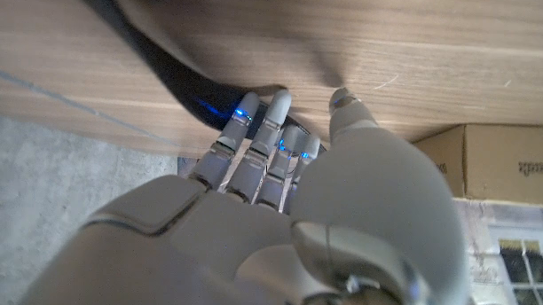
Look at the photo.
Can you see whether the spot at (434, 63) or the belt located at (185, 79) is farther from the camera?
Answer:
belt located at (185, 79)
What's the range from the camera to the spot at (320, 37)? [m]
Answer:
0.11
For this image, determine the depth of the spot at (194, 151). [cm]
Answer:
58
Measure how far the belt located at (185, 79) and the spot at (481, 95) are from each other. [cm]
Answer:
23
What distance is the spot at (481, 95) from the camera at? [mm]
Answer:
150
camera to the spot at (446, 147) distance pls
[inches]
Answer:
8
